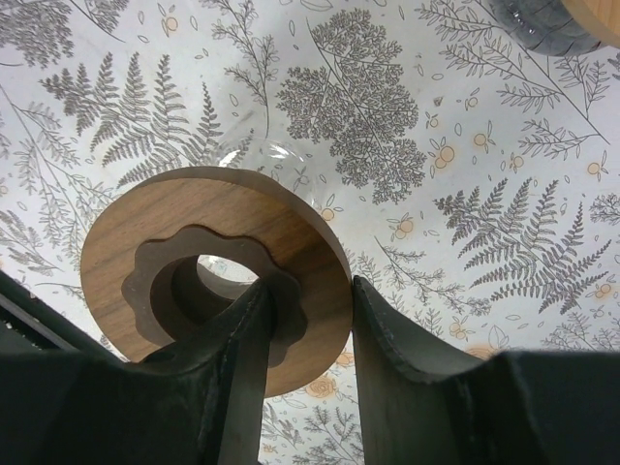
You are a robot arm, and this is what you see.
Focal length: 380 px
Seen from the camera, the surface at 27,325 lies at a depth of 33.1cm.
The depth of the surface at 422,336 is 8.6cm.
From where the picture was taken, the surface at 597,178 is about 27.5cm away.
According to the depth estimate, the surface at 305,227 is 12.2cm from the camera.
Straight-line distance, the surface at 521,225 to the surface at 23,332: 42.9cm.
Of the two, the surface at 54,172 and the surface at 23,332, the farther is the surface at 23,332.
